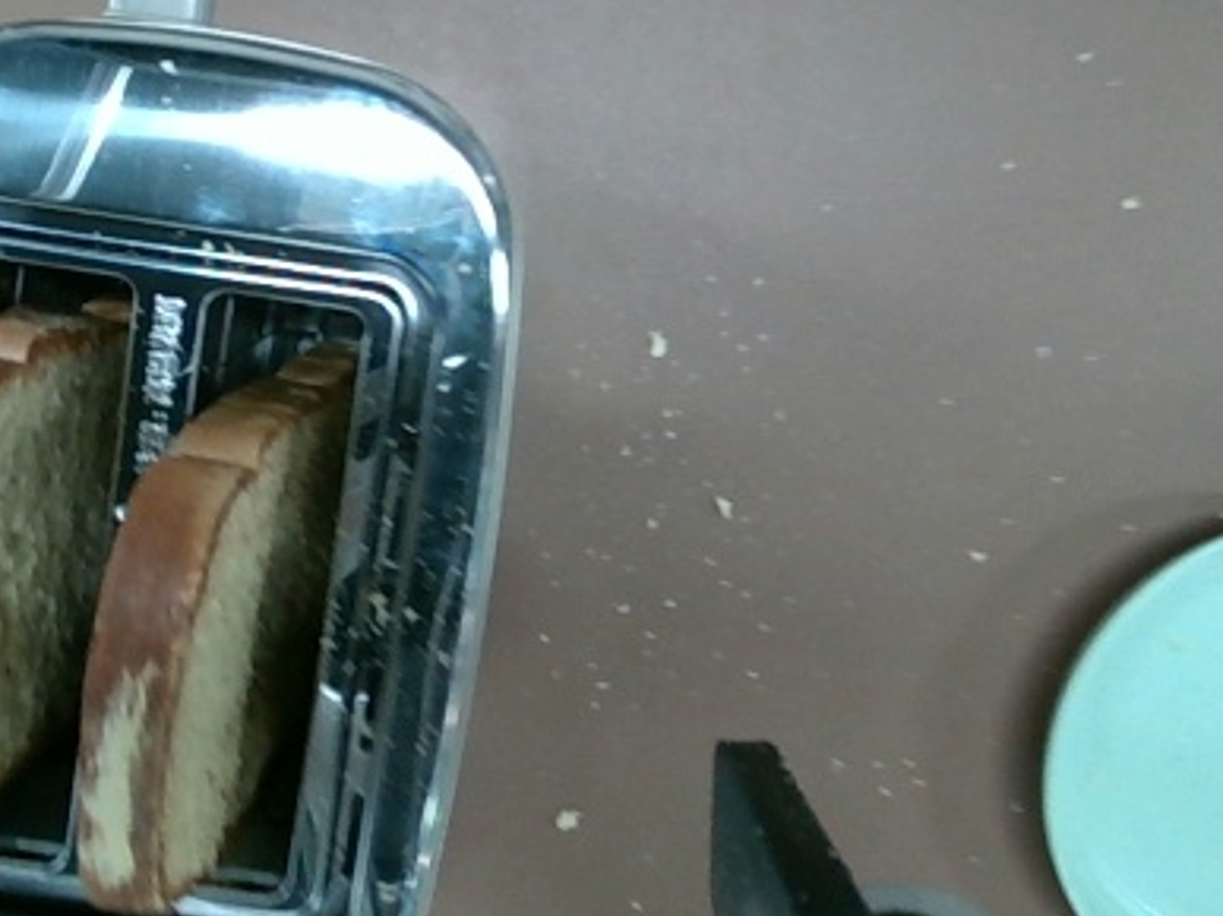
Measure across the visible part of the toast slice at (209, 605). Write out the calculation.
Actual size ~ 10.9 cm
Edge pixels: (166, 910), (240, 391)
Size in the image = sqrt((240 - 166)**2 + (910 - 391)**2) = 524 px
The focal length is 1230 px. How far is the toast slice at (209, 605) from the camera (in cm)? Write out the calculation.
Distance from the camera = focal length * actual size / size in the image = 1230 * 10.9 / 524 = 25.6 cm
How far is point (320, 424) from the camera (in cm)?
29.1
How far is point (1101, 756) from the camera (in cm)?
45.8
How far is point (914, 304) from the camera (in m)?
0.452
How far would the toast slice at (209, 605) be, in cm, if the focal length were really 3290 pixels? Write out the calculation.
Distance from the camera = focal length * actual size / size in the image = 3290 * 10.9 / 524 = 68.4 cm
